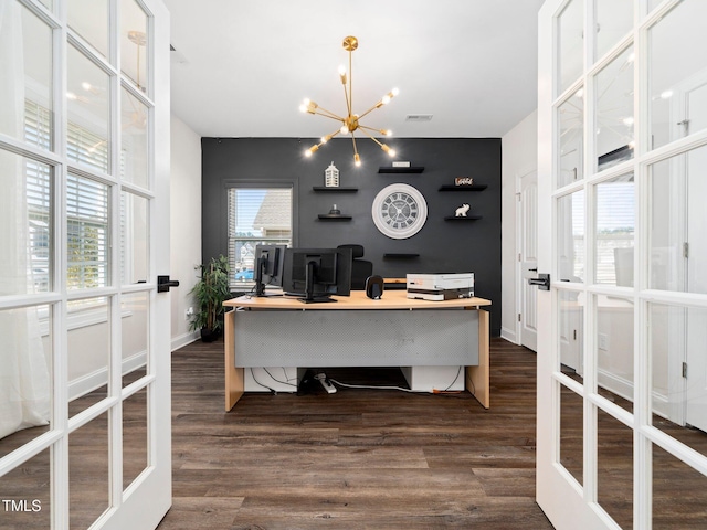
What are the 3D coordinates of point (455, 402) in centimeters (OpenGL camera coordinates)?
(76, -102, -258)

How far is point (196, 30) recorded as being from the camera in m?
2.58

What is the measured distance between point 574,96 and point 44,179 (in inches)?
61.3

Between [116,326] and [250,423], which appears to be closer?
[116,326]

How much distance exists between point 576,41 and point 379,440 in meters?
2.04

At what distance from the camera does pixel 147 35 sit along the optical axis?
125cm

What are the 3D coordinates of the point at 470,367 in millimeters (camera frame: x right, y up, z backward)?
(933, -818, -2787)

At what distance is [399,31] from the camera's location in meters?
2.57

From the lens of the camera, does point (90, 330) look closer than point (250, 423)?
Yes

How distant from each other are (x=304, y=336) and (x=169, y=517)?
135 centimetres

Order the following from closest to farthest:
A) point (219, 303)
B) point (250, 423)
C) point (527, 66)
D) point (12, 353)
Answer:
point (12, 353), point (250, 423), point (527, 66), point (219, 303)

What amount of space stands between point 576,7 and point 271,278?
8.33ft

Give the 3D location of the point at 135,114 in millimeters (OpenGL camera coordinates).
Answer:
(-736, 509, -1175)

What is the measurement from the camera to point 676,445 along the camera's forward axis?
30.7 inches

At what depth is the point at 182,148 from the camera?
4.30 m

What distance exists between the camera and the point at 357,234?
4.88 meters

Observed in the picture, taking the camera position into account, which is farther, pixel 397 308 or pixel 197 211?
pixel 197 211

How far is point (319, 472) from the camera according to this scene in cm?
170

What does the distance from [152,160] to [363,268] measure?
302 cm

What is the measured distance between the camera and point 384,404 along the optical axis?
253cm

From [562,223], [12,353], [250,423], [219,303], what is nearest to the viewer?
[12,353]

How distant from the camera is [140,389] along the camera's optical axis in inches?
46.9

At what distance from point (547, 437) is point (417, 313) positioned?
4.38ft
